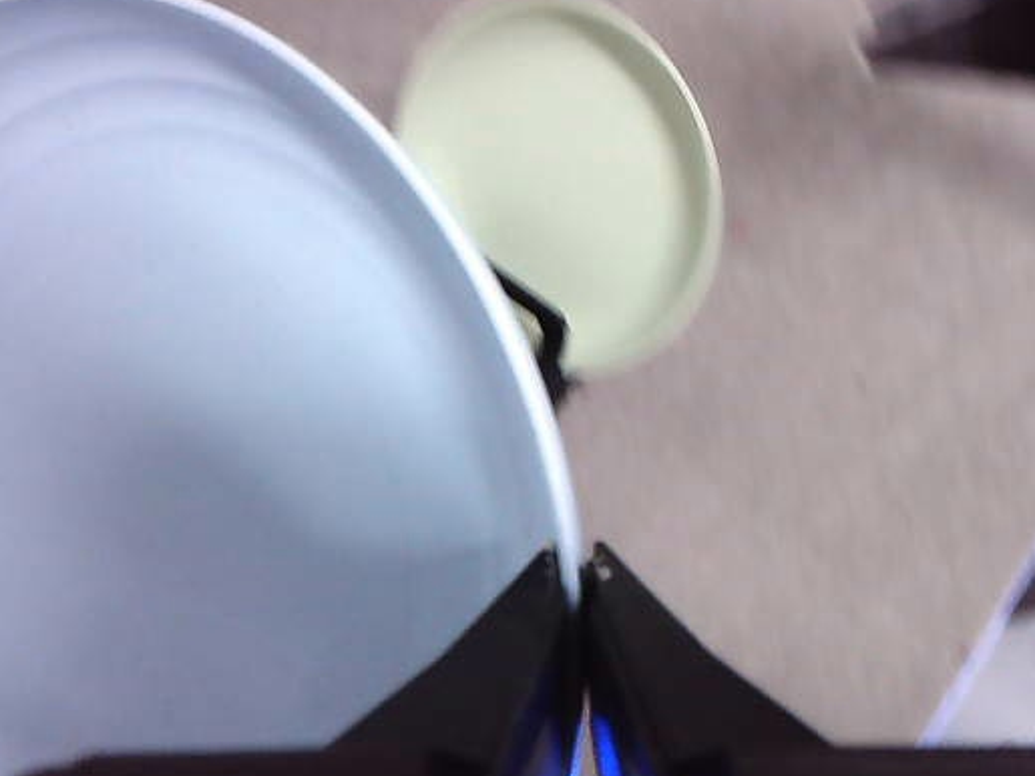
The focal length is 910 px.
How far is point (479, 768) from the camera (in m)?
0.073
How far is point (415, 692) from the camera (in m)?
0.089
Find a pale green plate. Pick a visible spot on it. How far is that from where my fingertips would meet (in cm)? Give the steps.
Where the fingertips would meet: at (575, 573), depth: about 13.3 cm
Pale green plate: at (549, 117), depth: about 47.7 cm
Forward = object depth - fingertip depth = 47.7 - 13.3 = 34.4 cm
Right of the fingertips: about -1.4 cm
Down from the fingertips: about -16.9 cm
Distance = sqrt(forward^2 + right^2 + down^2) = sqrt(34.4^2 + (-1.4)^2 + (-16.9)^2) = 38.4 cm
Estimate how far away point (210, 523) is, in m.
0.173
